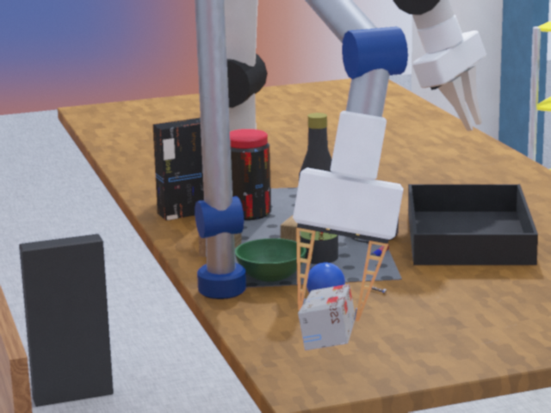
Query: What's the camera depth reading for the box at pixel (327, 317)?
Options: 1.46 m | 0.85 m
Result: 1.46 m
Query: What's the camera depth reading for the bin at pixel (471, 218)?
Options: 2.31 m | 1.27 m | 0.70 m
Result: 2.31 m
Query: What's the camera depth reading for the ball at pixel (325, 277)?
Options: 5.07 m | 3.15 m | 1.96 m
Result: 1.96 m
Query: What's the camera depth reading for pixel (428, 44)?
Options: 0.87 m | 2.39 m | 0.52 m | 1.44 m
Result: 2.39 m
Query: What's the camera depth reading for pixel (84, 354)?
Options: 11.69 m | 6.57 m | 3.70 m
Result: 3.70 m
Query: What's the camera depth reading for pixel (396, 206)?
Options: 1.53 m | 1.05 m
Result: 1.53 m
